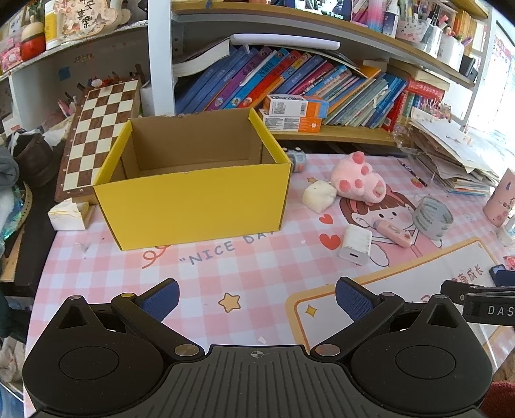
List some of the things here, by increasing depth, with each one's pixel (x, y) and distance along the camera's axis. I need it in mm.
yellow cardboard box: [163, 180]; 250 mm
white charger: [355, 248]; 315 mm
gray tape roll: [431, 217]; 357 mm
wooden chessboard: [101, 114]; 374 mm
book: [199, 61]; 390 mm
pink plush toy: [353, 178]; 390 mm
book: [237, 60]; 443 mm
book: [256, 57]; 446 mm
book: [223, 68]; 452 mm
book: [275, 58]; 454 mm
book: [315, 60]; 470 mm
book: [183, 101]; 483 mm
book: [272, 80]; 489 mm
book: [417, 74]; 503 mm
book: [304, 86]; 508 mm
orange and white box: [274, 123]; 512 mm
book: [396, 85]; 543 mm
book: [406, 111]; 602 mm
book: [392, 116]; 611 mm

